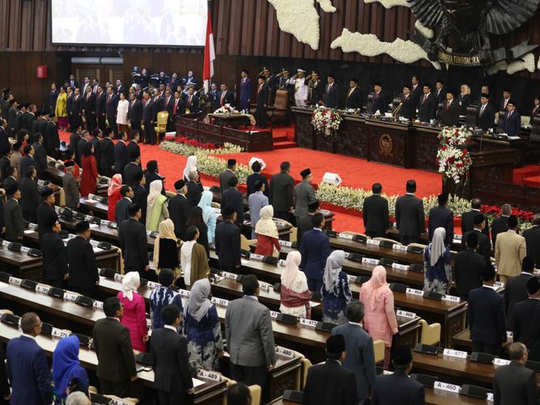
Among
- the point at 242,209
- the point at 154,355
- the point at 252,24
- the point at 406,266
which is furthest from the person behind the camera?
the point at 252,24

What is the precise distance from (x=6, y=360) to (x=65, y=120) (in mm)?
17978

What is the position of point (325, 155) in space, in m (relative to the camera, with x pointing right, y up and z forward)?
(1.13, 0.96, 18.26)

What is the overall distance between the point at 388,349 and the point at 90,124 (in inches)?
666

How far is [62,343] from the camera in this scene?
20.7ft

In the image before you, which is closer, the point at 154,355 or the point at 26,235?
the point at 154,355

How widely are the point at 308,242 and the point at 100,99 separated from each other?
14655 millimetres

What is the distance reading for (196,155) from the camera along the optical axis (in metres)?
18.5

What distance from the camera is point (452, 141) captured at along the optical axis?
13963mm

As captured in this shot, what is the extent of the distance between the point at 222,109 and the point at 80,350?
1335 cm

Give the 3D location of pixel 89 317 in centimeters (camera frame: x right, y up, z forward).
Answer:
(-164, -104, 803)

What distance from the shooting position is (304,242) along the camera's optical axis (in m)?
9.03

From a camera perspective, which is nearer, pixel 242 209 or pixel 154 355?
pixel 154 355

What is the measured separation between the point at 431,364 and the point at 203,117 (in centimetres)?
1474

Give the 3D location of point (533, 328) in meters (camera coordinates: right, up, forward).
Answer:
(2.15, -1.03, 7.24)

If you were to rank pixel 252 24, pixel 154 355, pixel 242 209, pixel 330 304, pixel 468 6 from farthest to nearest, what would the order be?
pixel 252 24
pixel 468 6
pixel 242 209
pixel 330 304
pixel 154 355

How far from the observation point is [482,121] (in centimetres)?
1581

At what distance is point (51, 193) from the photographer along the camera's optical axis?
10571 millimetres

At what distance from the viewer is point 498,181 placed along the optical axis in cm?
1401

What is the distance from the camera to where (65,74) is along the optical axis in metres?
27.9

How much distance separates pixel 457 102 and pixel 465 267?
8.07 metres

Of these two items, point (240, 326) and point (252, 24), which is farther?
point (252, 24)

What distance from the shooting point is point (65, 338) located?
6.35 m
